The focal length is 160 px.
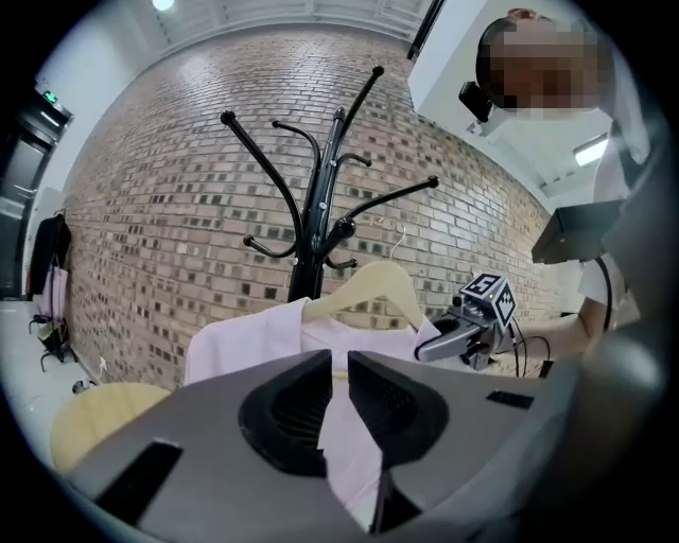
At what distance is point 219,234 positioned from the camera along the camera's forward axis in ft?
1.919

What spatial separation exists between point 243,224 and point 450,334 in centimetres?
76.1

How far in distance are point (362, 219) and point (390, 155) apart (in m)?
0.435

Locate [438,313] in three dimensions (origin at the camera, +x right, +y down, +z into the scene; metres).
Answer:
(0.491, 0.222, 0.712)

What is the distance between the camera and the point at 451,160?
81.0 centimetres

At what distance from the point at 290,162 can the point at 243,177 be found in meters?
0.230

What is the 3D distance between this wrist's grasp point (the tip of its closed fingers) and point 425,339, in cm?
15.2

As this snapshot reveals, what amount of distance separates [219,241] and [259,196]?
0.857 ft

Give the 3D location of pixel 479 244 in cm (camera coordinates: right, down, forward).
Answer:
(84.3, -15.1, 78.9)

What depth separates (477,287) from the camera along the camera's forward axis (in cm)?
22.0

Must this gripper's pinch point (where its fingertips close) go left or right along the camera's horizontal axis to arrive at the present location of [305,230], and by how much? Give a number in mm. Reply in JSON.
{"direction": "left", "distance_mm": 70}

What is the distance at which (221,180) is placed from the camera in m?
0.598

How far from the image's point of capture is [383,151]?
0.731 meters

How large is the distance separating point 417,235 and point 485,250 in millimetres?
542

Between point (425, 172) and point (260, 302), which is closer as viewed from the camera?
point (260, 302)

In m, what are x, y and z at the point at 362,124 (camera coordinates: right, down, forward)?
(0.125, -0.834, 0.728)

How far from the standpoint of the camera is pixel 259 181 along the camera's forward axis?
626 mm

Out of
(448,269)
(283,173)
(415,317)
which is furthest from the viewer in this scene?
(448,269)

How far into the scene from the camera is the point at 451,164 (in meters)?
0.805

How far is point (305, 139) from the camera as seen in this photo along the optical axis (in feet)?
2.207

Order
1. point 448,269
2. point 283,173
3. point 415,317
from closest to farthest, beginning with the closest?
point 415,317 → point 283,173 → point 448,269

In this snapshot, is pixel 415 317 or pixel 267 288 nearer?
pixel 415 317

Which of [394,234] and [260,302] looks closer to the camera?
[260,302]

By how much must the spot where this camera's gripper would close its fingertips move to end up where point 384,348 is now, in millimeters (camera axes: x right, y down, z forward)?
(53, 56, 93)

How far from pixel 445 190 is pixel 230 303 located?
1.232 meters

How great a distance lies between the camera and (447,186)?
2.558 feet

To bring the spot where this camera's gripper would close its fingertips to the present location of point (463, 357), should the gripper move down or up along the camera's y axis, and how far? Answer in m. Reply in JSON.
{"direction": "down", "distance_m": 0.091}
